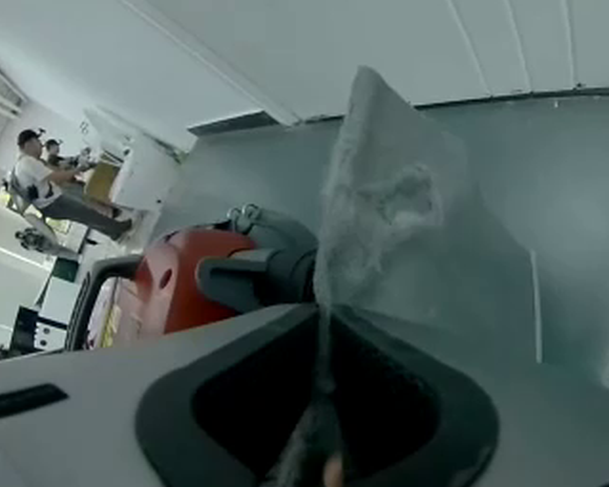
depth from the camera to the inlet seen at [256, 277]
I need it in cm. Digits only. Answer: 17.5
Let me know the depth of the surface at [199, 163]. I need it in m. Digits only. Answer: 1.470
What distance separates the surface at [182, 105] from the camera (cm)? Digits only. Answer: 118.3
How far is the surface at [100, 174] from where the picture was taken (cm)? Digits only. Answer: 295.6
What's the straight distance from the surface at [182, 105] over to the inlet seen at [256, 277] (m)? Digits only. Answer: 1.308
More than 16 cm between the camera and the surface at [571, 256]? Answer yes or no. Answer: Yes.
